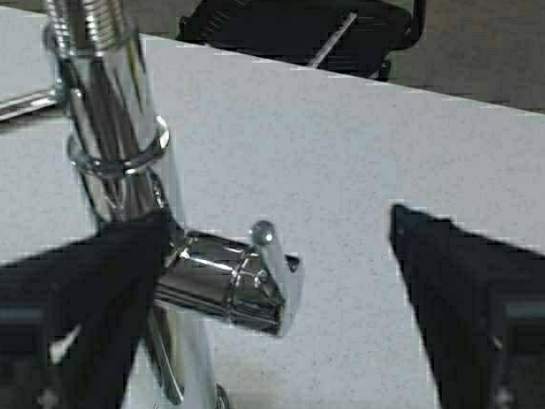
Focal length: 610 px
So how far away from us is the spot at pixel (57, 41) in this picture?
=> 0.192 m
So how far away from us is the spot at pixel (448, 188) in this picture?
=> 0.565 m
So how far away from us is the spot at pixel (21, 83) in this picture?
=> 0.700 m
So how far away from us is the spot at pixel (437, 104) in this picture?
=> 0.652 m
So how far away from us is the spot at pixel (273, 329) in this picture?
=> 0.265 m
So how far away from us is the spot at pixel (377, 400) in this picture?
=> 0.428 m
